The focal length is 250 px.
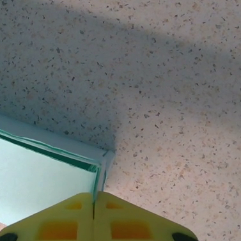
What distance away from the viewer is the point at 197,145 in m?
0.217

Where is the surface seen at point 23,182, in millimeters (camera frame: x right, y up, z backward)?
(-43, -28, -108)

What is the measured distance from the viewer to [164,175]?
0.714 feet

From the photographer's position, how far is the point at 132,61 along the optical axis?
21.8 centimetres

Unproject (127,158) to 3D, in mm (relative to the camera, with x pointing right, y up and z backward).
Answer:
(5, -33, -218)

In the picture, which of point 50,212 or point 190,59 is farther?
point 190,59

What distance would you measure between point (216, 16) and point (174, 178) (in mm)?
139

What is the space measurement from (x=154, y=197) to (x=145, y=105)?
7.9 cm

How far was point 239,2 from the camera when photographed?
215 millimetres

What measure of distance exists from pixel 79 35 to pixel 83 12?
0.069 feet

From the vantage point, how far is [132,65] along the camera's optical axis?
218 millimetres

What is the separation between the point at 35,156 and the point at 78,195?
0.112 ft

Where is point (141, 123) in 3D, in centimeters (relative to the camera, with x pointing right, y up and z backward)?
(1.8, -0.2, -21.8)

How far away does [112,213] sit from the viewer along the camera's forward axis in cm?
7.4

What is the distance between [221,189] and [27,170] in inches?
6.61

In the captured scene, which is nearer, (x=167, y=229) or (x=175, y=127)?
(x=167, y=229)

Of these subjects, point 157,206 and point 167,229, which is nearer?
point 167,229

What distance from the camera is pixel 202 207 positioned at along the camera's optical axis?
217 millimetres

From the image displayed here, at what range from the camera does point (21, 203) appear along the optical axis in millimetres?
109

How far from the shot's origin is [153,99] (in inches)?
8.57
